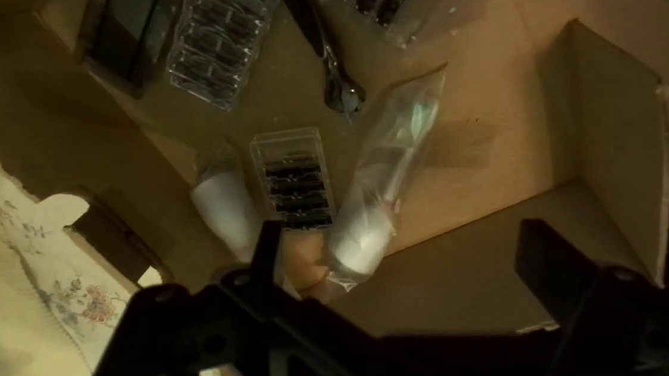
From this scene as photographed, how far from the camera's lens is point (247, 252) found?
290 millimetres

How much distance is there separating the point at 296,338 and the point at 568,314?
89mm

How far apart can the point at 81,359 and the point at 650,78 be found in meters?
0.50

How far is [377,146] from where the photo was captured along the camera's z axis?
0.26m

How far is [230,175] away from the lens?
296mm

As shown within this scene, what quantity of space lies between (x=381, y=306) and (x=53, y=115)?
0.782 feet

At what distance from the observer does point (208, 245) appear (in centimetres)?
31.3

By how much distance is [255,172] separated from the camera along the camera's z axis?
311 mm

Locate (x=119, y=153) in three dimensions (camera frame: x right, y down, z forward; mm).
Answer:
(-139, -23, 278)

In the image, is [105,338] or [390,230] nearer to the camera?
[390,230]

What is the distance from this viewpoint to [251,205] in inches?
11.89

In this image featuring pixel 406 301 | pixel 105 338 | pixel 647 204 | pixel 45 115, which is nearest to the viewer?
pixel 647 204

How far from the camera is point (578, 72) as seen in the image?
0.776 ft

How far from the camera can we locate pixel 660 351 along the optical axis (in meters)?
0.12

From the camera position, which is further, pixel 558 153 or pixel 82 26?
pixel 558 153

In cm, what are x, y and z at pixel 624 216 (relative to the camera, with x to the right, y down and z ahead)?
(14.3, 1.4, 22.0)

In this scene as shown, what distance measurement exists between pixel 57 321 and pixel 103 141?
24.0 centimetres

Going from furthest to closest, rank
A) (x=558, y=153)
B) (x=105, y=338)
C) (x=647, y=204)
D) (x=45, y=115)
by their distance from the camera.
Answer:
(x=105, y=338) → (x=558, y=153) → (x=45, y=115) → (x=647, y=204)

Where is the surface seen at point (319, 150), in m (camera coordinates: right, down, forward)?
(-0.010, -0.026, 0.295)

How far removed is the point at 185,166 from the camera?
0.32 metres

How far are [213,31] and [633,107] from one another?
20.8 cm

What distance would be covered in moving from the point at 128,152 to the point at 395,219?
18.2 cm
